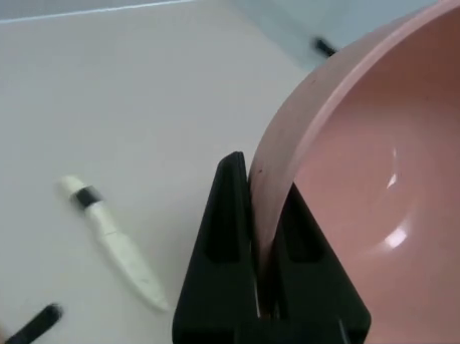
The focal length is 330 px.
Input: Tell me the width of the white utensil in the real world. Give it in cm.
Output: 3.0 cm wide.
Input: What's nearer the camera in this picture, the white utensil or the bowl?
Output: Should be the bowl.
